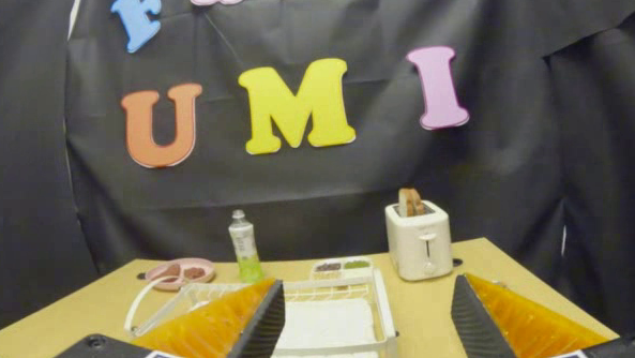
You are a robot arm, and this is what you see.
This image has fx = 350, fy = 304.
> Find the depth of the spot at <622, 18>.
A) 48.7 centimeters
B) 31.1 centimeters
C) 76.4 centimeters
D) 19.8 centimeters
A) 48.7 centimeters
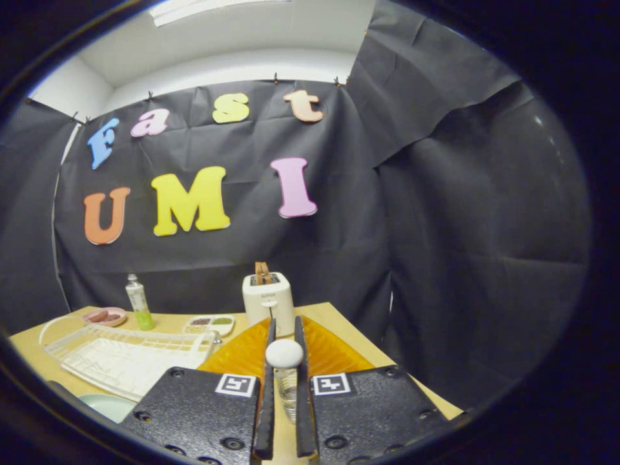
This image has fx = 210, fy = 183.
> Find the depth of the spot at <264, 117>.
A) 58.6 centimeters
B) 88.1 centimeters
B) 88.1 centimeters
